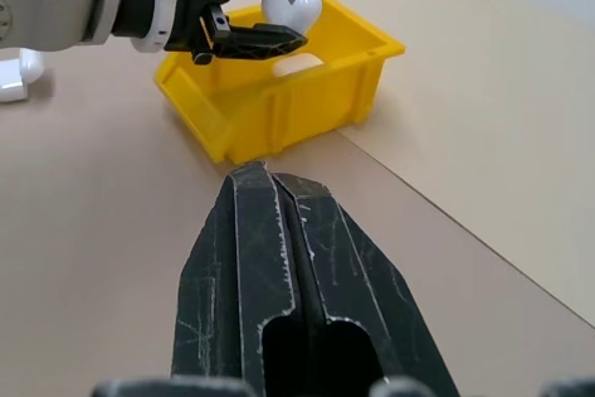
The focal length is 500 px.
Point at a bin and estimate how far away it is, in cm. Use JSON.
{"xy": [272, 95], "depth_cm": 34.0}
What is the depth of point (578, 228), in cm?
35.3
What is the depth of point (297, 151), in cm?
40.5
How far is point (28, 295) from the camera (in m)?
0.308
